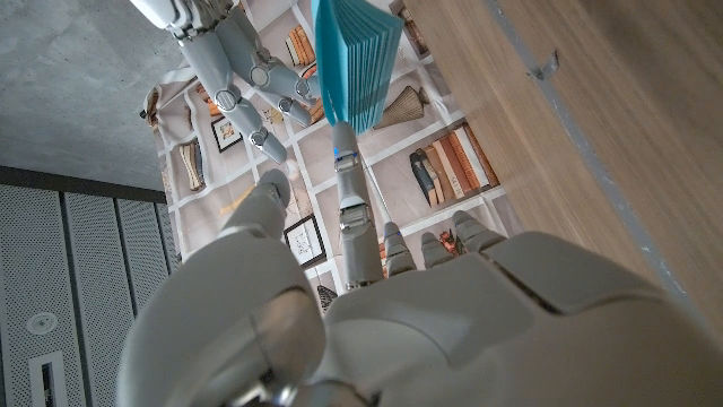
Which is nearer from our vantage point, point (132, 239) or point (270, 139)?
point (270, 139)

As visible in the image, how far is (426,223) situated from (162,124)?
93.4 centimetres

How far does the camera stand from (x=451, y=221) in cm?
51.4

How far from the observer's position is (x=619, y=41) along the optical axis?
6.42 inches

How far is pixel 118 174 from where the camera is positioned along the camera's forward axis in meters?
1.272

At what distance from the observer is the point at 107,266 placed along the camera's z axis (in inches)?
44.64

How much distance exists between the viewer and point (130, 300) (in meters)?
1.147

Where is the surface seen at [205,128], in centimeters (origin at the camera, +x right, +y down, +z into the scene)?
(-47.9, -23.9, 79.8)

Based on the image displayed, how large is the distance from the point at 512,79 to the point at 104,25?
1.070 metres

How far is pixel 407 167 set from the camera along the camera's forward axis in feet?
1.841

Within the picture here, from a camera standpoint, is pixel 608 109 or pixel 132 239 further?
pixel 132 239

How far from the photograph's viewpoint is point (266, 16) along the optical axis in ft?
2.482

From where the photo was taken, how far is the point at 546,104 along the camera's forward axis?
0.852ft

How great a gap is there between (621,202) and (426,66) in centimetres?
47.1

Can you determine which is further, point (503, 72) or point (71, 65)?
point (71, 65)

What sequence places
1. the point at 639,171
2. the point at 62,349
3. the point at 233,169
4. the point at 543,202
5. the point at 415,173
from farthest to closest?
the point at 62,349 > the point at 233,169 > the point at 415,173 > the point at 543,202 > the point at 639,171

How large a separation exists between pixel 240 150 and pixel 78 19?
0.538 metres

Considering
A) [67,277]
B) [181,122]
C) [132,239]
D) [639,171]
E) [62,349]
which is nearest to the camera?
[639,171]

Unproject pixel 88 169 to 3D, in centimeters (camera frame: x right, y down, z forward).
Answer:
(-124.0, -17.6, 116.7)

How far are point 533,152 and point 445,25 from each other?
0.248 meters

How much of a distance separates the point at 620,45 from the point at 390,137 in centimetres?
43.4

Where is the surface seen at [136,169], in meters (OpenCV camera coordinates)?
(-1.125, -0.194, 1.286)

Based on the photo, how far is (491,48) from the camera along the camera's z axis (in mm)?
310
